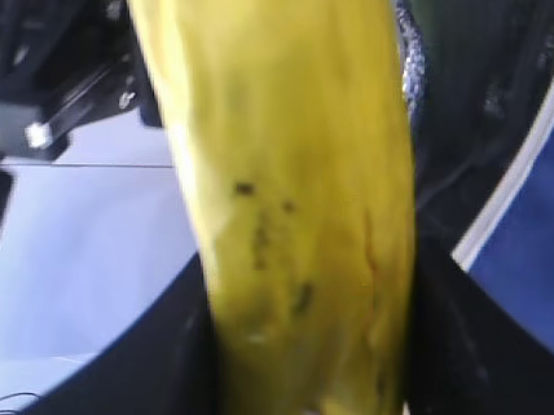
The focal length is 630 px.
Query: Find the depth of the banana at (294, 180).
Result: The depth is 77 mm.
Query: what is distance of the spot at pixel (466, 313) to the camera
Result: Somewhere near 88 mm.
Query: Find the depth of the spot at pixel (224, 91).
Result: The camera is 73 mm from the spot at pixel (224, 91).
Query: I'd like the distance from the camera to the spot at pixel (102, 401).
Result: Roughly 73 mm.
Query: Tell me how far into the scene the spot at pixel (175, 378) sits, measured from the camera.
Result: Approximately 77 mm.
